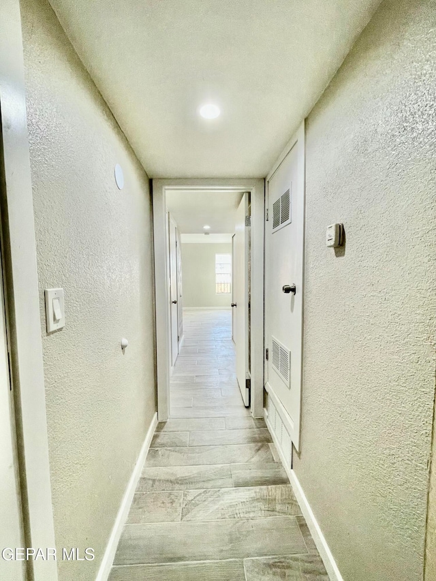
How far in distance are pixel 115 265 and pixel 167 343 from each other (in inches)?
42.7

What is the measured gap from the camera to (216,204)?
289 cm

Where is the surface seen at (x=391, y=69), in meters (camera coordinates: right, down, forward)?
(0.51, -0.64, 0.67)

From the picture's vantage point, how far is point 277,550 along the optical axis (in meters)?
1.10

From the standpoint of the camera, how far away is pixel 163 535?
117 cm

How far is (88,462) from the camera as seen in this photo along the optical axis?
880 millimetres

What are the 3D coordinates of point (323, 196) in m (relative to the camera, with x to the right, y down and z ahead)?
(0.48, -0.43, 1.06)

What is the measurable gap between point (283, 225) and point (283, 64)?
2.74 feet

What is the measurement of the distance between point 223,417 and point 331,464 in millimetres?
1276

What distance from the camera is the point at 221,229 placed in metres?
4.66

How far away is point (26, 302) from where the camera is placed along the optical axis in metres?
0.55

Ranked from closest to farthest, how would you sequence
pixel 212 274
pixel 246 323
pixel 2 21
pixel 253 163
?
1. pixel 2 21
2. pixel 253 163
3. pixel 246 323
4. pixel 212 274

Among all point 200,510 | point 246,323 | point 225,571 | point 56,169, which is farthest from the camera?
point 246,323

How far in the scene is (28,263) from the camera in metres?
0.57

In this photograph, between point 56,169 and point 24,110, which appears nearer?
point 24,110

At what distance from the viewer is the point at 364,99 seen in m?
0.78

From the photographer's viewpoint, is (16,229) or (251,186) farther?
(251,186)

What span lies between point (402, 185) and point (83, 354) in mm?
1168

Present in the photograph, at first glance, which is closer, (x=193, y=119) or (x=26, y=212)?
(x=26, y=212)

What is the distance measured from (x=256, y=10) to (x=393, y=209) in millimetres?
735

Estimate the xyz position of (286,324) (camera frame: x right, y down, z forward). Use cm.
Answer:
(45, 23, 153)

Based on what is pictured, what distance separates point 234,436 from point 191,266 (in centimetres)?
621

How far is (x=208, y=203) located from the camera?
286 centimetres
